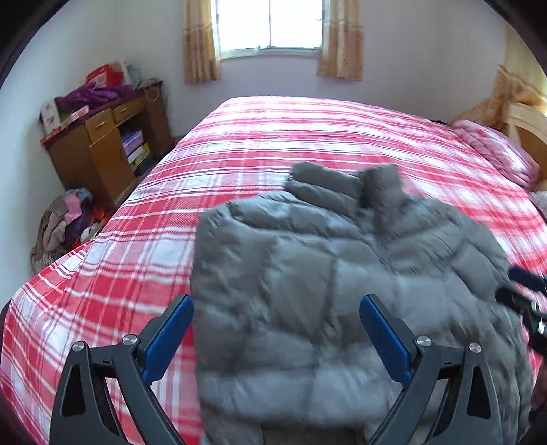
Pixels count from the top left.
Q1. What is the distance between the spot at pixel x=292, y=399 and the spot at pixel x=393, y=157, measured point to point, in centimetres? No need to be exact.
A1. 56 centimetres

Q2. What's the depth of the spot at pixel x=393, y=157 in this frame, in centimetres? No need to be exact.
A2. 46 centimetres

Q3. Find the depth of the spot at pixel x=303, y=124. [centimetres] No need to be exact.
A3. 61 centimetres

Q4. So how far away from us is the spot at pixel x=292, y=399 in this picture, in centimetres? No need to be exact.
A4. 11 centimetres

Q5. At what distance from the camera does the spot at pixel x=335, y=182 appear, in centimetres? No need to be exact.
A5. 29 centimetres

Q6. Need depth of the spot at pixel x=327, y=289 from the camera. [centimetres] No need to be exact.
A6. 19 centimetres

Q7. Who is nearer to the camera, the spot at pixel x=414, y=315 or the spot at pixel x=292, y=150?
A7. The spot at pixel x=414, y=315

Q8. The spot at pixel x=335, y=182 is how far from the spot at pixel x=327, y=289, in centimetres? No need to be exact.
A8. 16 centimetres

